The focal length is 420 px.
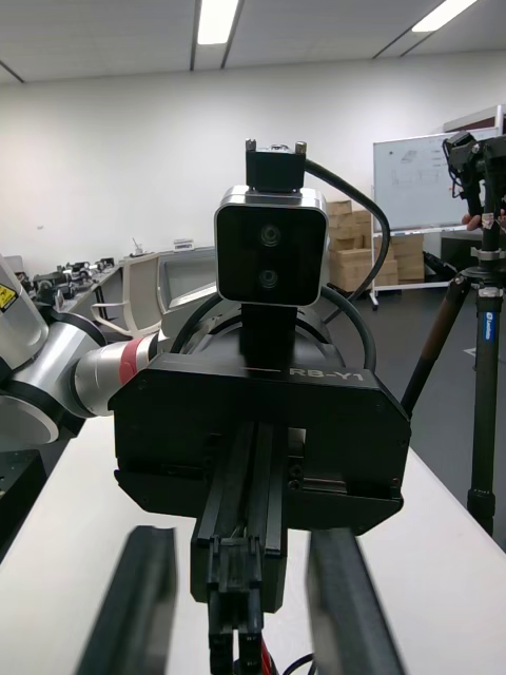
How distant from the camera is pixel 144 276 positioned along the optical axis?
299.9 cm

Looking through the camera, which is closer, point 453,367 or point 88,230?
point 453,367

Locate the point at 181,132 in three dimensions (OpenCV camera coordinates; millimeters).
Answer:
(-697, -2204, 4399)

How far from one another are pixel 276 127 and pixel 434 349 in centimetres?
412.9

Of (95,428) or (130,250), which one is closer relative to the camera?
(95,428)

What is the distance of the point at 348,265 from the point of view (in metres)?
4.779

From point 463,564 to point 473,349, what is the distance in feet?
10.459

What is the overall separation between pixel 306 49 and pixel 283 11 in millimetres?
794

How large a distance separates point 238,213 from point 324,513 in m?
0.121

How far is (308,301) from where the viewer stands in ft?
0.554

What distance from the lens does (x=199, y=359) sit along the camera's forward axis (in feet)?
0.576

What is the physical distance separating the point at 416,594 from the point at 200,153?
15.201ft

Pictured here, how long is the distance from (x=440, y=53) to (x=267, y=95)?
2.007m

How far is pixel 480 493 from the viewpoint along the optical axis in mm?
849

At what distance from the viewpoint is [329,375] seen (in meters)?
0.163

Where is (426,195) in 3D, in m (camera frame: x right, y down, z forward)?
(1.868, -1.492, 4.293)

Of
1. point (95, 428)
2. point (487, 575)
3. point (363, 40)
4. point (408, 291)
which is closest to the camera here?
point (487, 575)

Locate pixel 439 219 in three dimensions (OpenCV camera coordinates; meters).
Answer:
(2.026, -1.255, 4.350)

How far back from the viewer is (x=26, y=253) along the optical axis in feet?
14.878

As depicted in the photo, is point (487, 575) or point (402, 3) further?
point (402, 3)

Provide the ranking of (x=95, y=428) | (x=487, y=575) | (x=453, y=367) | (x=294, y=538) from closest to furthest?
(x=487, y=575) < (x=294, y=538) < (x=95, y=428) < (x=453, y=367)

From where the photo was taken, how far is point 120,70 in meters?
4.160

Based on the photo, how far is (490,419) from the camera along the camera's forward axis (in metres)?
0.849
